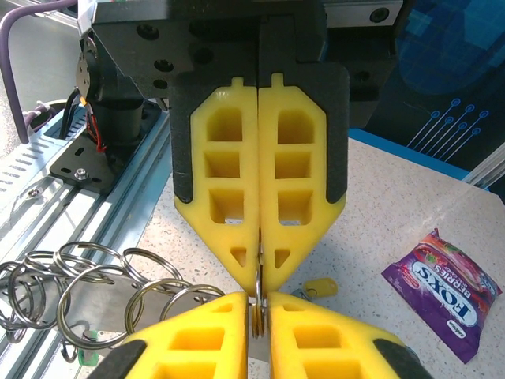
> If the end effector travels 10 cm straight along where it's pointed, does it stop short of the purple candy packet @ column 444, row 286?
Yes
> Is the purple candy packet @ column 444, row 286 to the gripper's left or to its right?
right
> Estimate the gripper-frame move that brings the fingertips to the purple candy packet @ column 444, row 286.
25.4 cm to the right / 22.3 cm down / 24.7 cm forward
